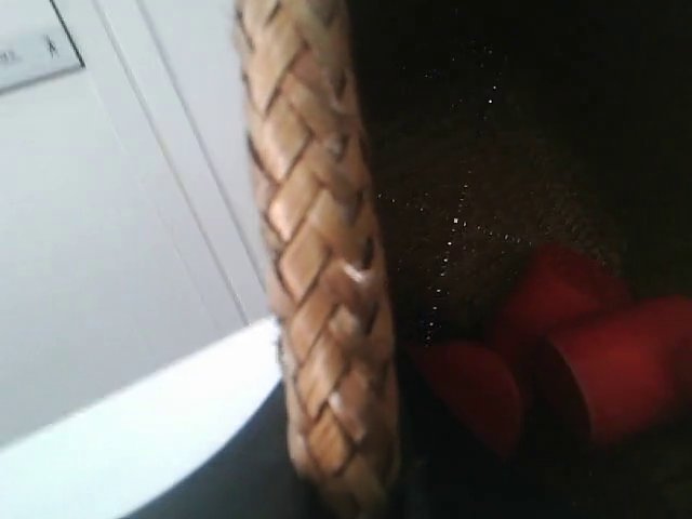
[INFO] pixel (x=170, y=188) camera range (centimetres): 62.8
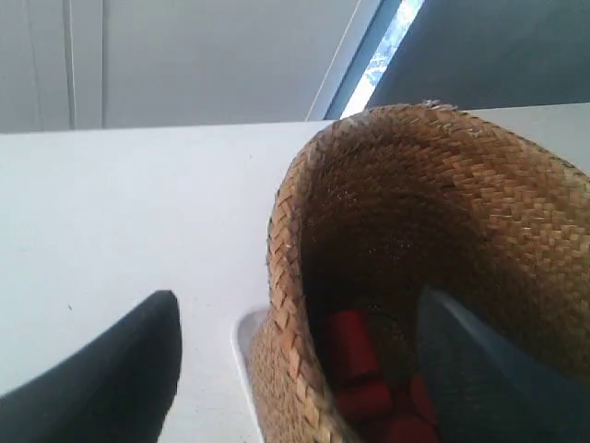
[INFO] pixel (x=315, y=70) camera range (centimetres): 120.7
